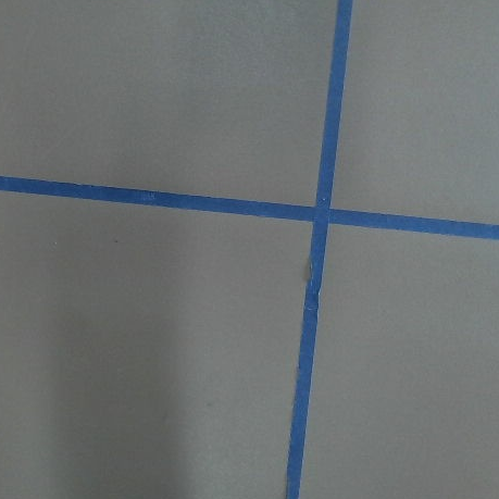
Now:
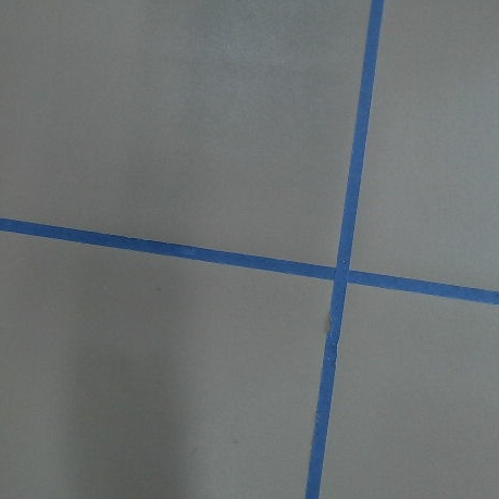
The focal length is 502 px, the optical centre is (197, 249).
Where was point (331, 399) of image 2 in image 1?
[313, 353]
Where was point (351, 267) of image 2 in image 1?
[332, 206]
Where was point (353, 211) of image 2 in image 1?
[334, 141]
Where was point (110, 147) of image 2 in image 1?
[52, 80]
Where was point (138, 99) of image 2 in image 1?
[81, 22]
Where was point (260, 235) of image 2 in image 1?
[228, 174]
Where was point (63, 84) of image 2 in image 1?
out of view
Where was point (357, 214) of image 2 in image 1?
[338, 145]
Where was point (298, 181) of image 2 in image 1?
[269, 109]
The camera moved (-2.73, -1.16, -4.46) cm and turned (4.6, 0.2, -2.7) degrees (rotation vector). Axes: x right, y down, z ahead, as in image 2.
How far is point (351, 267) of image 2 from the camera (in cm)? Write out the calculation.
Same point in image 1: (332, 206)
Lens distortion: small
Corrected for the turn = (332, 206) rotated by (-4.6, -0.2, 2.7) degrees = (331, 253)
Parallax in x = 331 - 351 = -20 px
Pixels from centre = 331 - 197 = 134 px
Depth = (focal length * move right - pixels from centre * move ahead) / parallax = (502 * (-2.73) - 134 * (-4.46)) / (-20) = (-1370.46 - (-597.64)) / (-20) = -772.82 / (-20) = 38.6 cm
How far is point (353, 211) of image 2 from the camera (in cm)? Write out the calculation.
Same point in image 1: (334, 141)
Lens distortion: small
Corrected for the turn = (334, 141) rotated by (-4.6, -0.2, 2.7) degrees = (334, 189)
Parallax in y = 189 - 211 = -22 px
Pixels from centre = 189 - 249 = -60 px
Depth = (focal length * move down - pixels from centre * move ahead) / parallax = (502 * (-1.16) - (-60) * (-4.46)) / (-22) = (-582.32 - 267.6) / (-22) = -849.92 / (-22) = 38.6 cm
